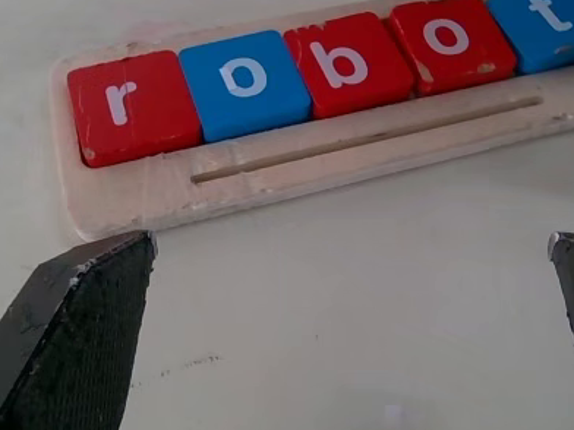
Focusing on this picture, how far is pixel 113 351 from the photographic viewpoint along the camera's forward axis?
8.3cm

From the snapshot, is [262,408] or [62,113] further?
[62,113]

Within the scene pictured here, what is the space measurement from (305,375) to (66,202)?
0.249 feet

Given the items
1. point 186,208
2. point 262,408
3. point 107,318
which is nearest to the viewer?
point 107,318

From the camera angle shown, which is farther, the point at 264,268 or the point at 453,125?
the point at 453,125

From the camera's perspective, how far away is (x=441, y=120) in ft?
0.55

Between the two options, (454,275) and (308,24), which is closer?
(454,275)

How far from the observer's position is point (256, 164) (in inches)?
6.16

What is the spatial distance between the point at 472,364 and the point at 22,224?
117 millimetres

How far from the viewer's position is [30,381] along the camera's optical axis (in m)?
0.06

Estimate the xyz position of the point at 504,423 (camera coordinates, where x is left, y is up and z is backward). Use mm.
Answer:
(-49, -47, -129)

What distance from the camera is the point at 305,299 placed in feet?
0.46

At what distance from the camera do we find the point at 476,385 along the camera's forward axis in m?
0.13

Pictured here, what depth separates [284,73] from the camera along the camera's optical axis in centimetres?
16.4

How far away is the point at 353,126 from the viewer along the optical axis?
6.37 inches

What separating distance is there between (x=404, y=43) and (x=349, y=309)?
0.08 meters

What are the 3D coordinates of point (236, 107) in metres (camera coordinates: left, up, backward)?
(0.014, 0.030, -0.159)

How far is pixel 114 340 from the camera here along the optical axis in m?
0.08

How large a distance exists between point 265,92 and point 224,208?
0.04m

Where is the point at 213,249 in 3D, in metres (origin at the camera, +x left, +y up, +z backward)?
(0.019, -0.009, -0.147)

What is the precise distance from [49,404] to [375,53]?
13.7 centimetres

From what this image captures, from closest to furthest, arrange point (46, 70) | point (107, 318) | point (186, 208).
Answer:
point (107, 318), point (186, 208), point (46, 70)
